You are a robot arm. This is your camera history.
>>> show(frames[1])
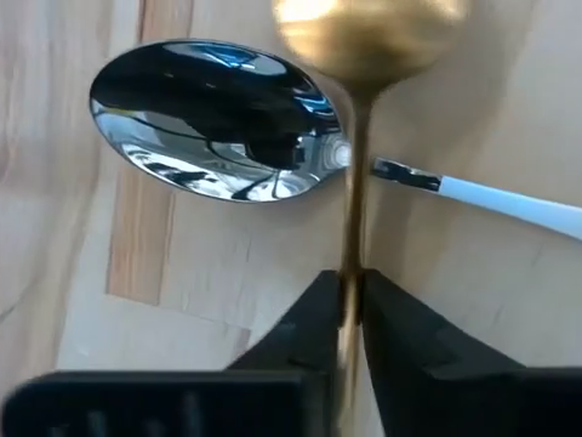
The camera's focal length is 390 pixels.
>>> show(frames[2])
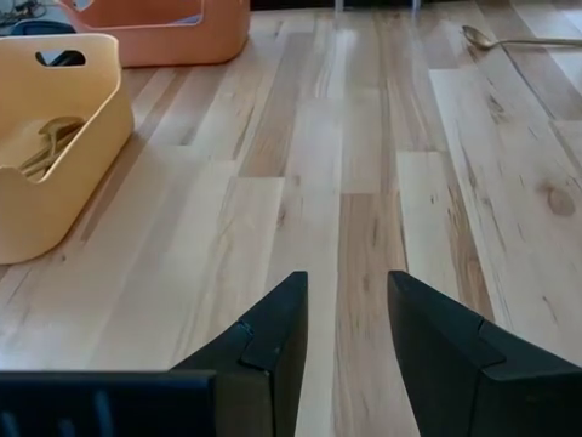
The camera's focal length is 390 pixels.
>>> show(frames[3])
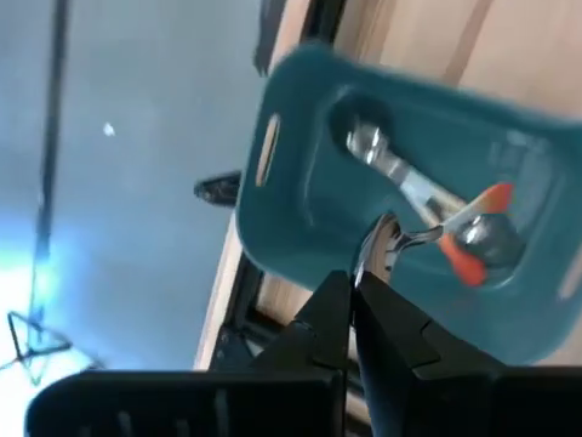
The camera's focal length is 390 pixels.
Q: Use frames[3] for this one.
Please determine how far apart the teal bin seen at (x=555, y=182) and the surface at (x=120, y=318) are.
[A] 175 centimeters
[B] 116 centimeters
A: [A] 175 centimeters
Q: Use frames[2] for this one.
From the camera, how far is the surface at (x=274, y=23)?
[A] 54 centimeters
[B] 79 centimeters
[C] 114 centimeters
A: [A] 54 centimeters
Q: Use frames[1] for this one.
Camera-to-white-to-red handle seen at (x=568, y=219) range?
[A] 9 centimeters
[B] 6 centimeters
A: [A] 9 centimeters
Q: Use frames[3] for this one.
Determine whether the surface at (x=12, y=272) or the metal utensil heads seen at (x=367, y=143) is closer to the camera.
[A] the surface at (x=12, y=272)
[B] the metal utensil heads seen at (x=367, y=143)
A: [B] the metal utensil heads seen at (x=367, y=143)
